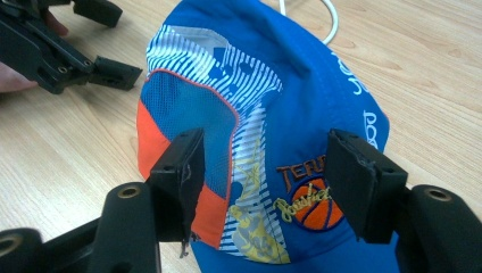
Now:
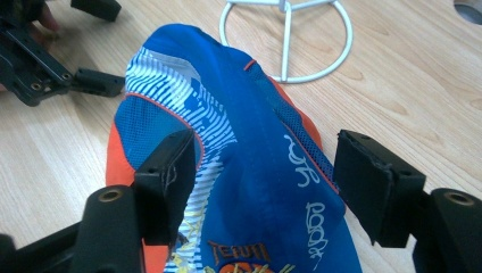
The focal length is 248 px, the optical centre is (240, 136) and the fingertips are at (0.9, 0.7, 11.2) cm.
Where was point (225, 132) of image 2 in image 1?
[257, 88]
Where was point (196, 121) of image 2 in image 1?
[223, 88]
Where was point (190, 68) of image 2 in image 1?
[213, 37]
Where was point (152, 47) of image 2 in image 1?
[175, 22]
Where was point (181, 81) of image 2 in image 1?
[202, 54]
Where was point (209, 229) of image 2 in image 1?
[274, 158]
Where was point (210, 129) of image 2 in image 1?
[239, 92]
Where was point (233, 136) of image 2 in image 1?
[268, 87]
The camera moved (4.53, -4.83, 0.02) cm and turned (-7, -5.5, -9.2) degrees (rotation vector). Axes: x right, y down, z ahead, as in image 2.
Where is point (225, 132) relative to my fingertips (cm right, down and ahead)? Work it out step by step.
Same point in image 1: (257, 88)
Lens distortion: small
Corrected for the turn = (257, 88) rotated by (7, 5.5, 9.2) degrees = (292, 60)
Parallax in y = 60 − 132 = -72 px
Pixels from centre = 60 − 136 = -76 px
Depth = (focal length × move down − pixels from centre × move ahead) ÷ parallax = (248 × (-4.83) − (-76) × 0.02) ÷ (-72) = (-1197.84 − (-1.52)) ÷ (-72) = -1196.32 ÷ (-72) = 16.6 cm
Right of the camera = (x − centre x) × depth ÷ focal length = (225 − 240) × 16.6 ÷ 248 = -1.0 cm
Down from the camera = (y − centre y) × depth ÷ focal length = (132 − 136) × 16.6 ÷ 248 = -0.3 cm
Offset = (right, down, depth) − fingertips = (-1.0, -0.3, 16.6) − (0.9, 0.7, 11.2) = (-1.9, -1.0, 5.4) cm
Between the fingers? no
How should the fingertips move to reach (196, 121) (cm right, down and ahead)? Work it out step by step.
Same point in image 1: (223, 88)
Lens distortion: small
Corrected for the turn = (223, 88) rotated by (7, 5.5, 9.2) degrees = (257, 56)
Parallax in y = 56 − 121 = -65 px
Pixels from centre = 56 − 136 = -80 px
Depth = (focal length × move down − pixels from centre × move ahead) ÷ parallax = (248 × (-4.83) − (-80) × 0.02) ÷ (-65) = (-1197.84 − (-1.6)) ÷ (-65) = -1196.24 ÷ (-65) = 18.4 cm
Right of the camera = (x − centre x) × depth ÷ focal length = (196 − 240) × 18.4 ÷ 248 = -3.3 cm
Down from the camera = (y − centre y) × depth ÷ focal length = (121 − 136) × 18.4 ÷ 248 = -1.1 cm
Offset = (right, down, depth) − fingertips = (-3.3, -1.1, 18.4) − (0.9, 0.7, 11.2) = (-4.2, -1.8, 7.2) cm
Between the fingers? no
